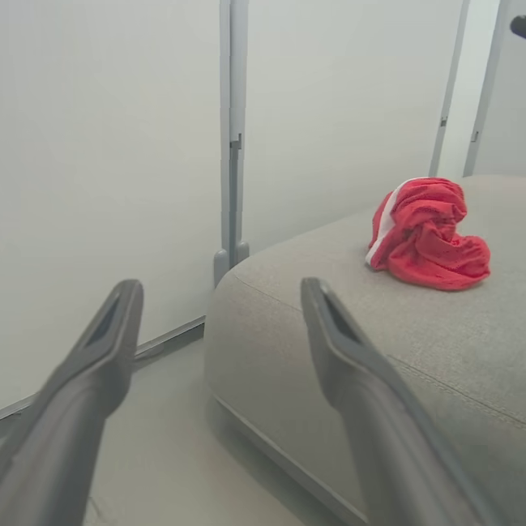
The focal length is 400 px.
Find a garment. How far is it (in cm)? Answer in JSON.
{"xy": [439, 258], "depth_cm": 48.9}
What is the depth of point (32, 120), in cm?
58.2
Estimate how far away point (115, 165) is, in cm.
70.4
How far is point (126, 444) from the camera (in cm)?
70.8
